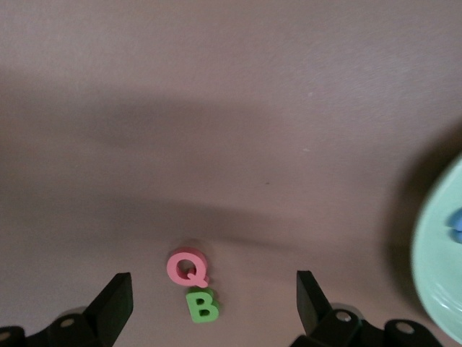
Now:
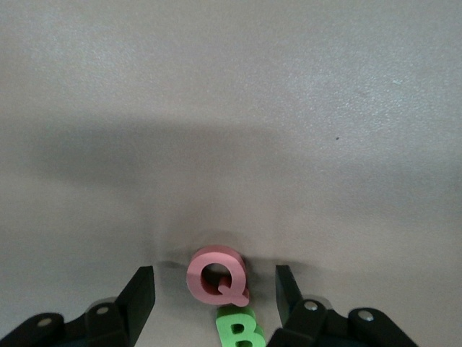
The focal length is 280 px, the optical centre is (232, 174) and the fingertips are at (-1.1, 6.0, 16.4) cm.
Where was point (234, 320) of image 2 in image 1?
[197, 296]
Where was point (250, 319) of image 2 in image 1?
[208, 296]
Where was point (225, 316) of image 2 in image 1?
[192, 293]
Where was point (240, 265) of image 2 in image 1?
[202, 261]
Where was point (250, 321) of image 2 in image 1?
[208, 297]
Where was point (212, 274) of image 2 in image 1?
[183, 265]
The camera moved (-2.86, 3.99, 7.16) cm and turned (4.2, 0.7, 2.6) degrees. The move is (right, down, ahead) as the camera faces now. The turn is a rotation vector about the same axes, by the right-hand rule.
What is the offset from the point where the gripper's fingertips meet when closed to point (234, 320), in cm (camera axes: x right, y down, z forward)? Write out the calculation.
Match in image 1: (197, 296)
Lens distortion: small
With the camera's turn undone = (197, 296) rotated by (-4.2, -0.7, -2.6) degrees = (198, 323)
Shift in x = 198 - 234 = -36 px
Pixels from centre = 198 - 232 = -34 px
Depth = (focal length * move right - pixels from centre * move ahead) / shift = (280 * (-2.86) - (-34) * 7.16) / (-36) = (-800.8 - (-243.44)) / (-36) = -557.36 / (-36) = 15.5 cm
Right of the camera = (x - centre x) * depth / focal length = (234 - 232) * 15.5 / 280 = 0.1 cm
Down from the camera = (y - centre y) * depth / focal length = (320 - 174) * 15.5 / 280 = 8.1 cm
Offset = (right, down, depth) - fingertips = (0.1, 8.1, 15.5) - (-1.1, 6.0, 16.4) = (1.2, 2.1, -0.9) cm
Would the fingertips close on that exact spot? no
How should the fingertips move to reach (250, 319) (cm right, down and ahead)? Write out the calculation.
Match in image 1: (208, 296)
Lens distortion: small
With the camera's turn undone = (208, 296) rotated by (-4.2, -0.7, -2.6) degrees = (210, 323)
Shift in x = 210 - 250 = -40 px
Pixels from centre = 210 - 232 = -22 px
Depth = (focal length * move right - pixels from centre * move ahead) / shift = (280 * (-2.86) - (-22) * 7.16) / (-40) = (-800.8 - (-157.52)) / (-40) = -643.28 / (-40) = 16.1 cm
Right of the camera = (x - centre x) * depth / focal length = (250 - 232) * 16.1 / 280 = 1.0 cm
Down from the camera = (y - centre y) * depth / focal length = (319 - 174) * 16.1 / 280 = 8.3 cm
Offset = (right, down, depth) - fingertips = (1.0, 8.3, 16.1) - (-1.1, 6.0, 16.4) = (2.1, 2.3, -0.3) cm
Would the fingertips close on that exact spot? no
